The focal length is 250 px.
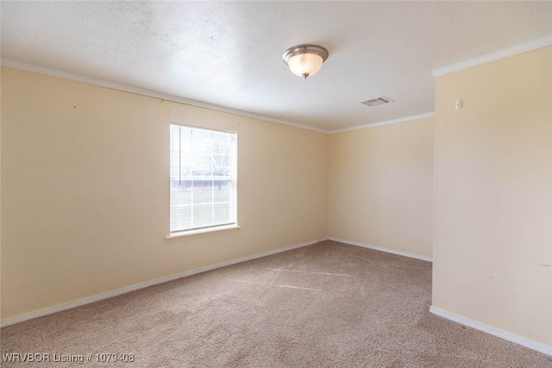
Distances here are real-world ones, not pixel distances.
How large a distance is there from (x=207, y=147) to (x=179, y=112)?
24.0 inches

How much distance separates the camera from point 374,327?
2285mm

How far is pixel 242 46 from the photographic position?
6.64ft

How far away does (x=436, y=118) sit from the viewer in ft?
8.20

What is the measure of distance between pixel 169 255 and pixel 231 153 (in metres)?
1.74

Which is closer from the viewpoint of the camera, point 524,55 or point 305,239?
point 524,55

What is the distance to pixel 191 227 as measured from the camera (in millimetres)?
3572

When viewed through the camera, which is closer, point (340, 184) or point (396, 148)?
point (396, 148)

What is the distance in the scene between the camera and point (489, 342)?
206 centimetres

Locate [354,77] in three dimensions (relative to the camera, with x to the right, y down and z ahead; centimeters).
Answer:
(83, -113, 263)

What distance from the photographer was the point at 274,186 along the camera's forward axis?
455cm

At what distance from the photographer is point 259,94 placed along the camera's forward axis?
10.5 ft

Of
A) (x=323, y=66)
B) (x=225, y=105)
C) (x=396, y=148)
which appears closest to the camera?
(x=323, y=66)

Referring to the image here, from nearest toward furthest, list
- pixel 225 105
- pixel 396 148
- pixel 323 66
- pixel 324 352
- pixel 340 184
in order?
pixel 324 352 < pixel 323 66 < pixel 225 105 < pixel 396 148 < pixel 340 184

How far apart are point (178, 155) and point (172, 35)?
70.4 inches

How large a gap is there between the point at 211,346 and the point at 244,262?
2.04m

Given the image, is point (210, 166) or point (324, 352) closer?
point (324, 352)

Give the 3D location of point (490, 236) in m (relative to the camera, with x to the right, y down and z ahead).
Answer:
(1.87, 0.46, 2.19)

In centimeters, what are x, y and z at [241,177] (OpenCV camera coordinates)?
(-57, -10, 405)

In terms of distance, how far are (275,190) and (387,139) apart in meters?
2.29

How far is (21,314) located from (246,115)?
138 inches

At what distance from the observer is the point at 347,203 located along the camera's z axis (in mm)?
5254

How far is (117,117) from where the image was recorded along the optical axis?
2900mm
